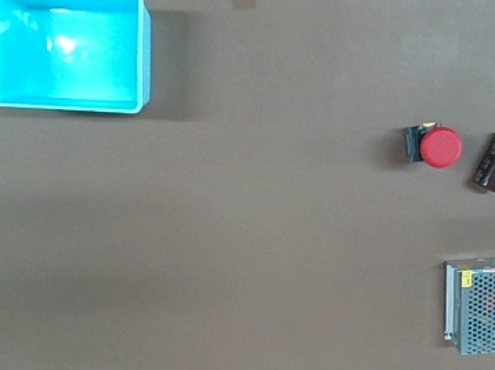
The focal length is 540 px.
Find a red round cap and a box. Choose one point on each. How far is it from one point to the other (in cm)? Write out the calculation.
Red round cap: at (441, 144), depth ≈ 50.1 cm
Box: at (65, 47), depth ≈ 54.8 cm
Difference across the image ≈ 38.5 cm
Depth difference = 54.8 − 50.1 = 4.7 cm
Distance = √(difference across the image² + depth difference²) = √(38.5² + 4.7²) = 38.8 cm
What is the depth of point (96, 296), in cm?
60.8
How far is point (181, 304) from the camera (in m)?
0.61
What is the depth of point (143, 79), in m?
0.50
